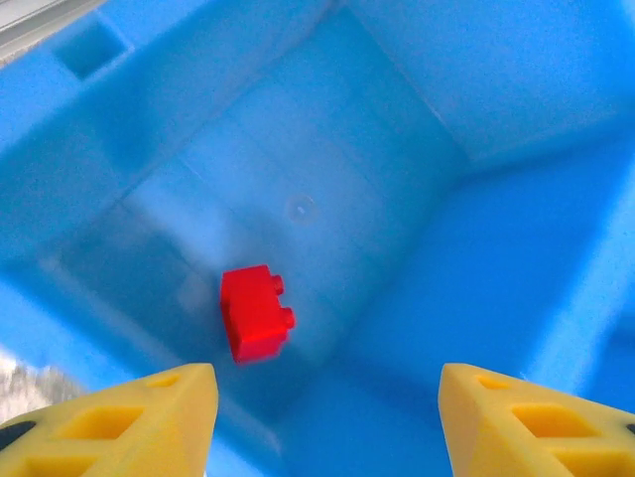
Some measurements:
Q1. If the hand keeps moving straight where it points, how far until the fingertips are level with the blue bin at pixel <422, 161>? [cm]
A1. 16.9 centimeters

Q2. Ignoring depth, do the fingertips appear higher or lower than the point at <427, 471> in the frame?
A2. higher

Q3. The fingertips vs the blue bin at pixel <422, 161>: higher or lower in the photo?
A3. lower

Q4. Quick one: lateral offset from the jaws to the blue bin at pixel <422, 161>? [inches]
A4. 2.3 inches to the right

